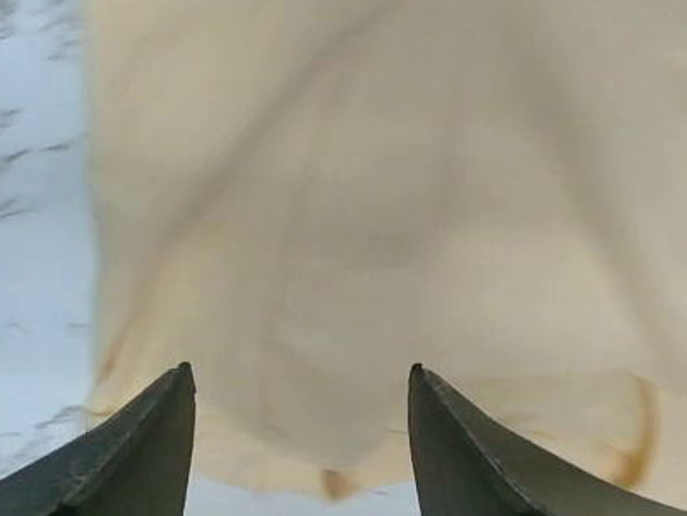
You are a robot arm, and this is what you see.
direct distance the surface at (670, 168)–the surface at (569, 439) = 13.7 cm
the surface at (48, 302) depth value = 22.0 cm
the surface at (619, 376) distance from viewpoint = 27.3 cm
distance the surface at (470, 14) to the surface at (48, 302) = 15.9 cm
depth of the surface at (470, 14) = 17.7 cm
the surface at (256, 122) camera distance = 18.9 cm
